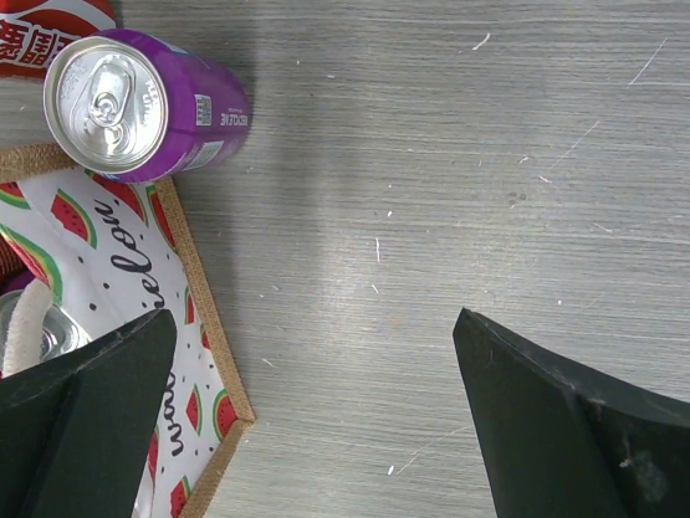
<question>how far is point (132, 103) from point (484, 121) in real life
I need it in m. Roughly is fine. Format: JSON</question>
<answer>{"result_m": 0.20}</answer>
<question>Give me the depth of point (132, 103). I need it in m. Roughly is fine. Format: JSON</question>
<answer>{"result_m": 0.19}</answer>
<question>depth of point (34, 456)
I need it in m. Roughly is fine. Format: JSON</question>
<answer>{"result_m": 0.08}</answer>
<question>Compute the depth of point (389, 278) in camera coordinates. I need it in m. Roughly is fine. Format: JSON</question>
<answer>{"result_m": 0.33}</answer>
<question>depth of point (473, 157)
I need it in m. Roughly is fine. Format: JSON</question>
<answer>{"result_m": 0.30}</answer>
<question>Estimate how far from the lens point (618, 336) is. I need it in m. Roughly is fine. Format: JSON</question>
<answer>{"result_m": 0.33}</answer>
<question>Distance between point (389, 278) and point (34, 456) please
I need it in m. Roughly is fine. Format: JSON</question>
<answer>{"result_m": 0.26}</answer>
